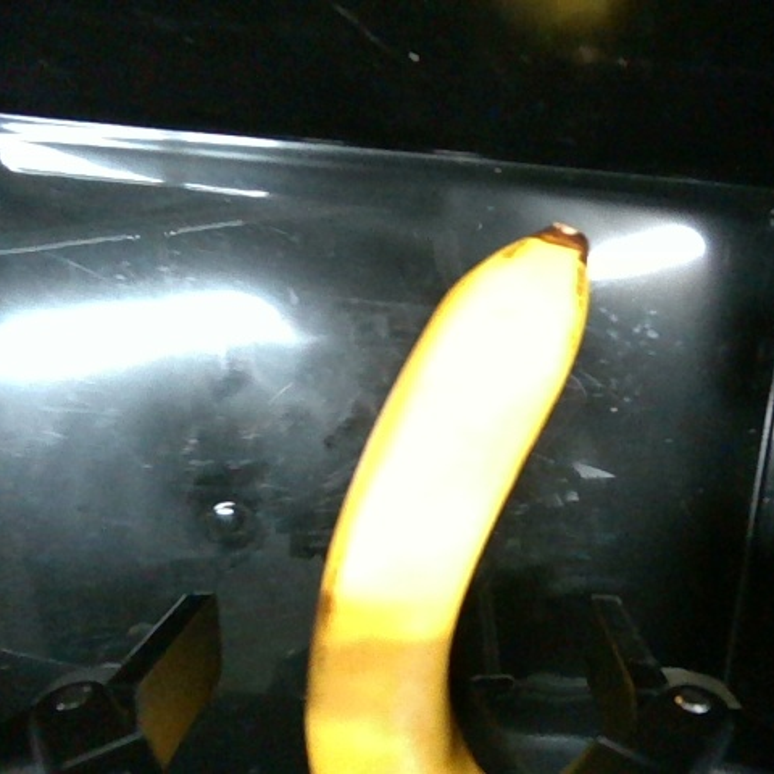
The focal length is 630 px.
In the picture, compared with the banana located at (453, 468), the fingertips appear lower.
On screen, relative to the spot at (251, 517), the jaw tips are lower.
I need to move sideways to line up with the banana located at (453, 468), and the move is 0.5 in right.
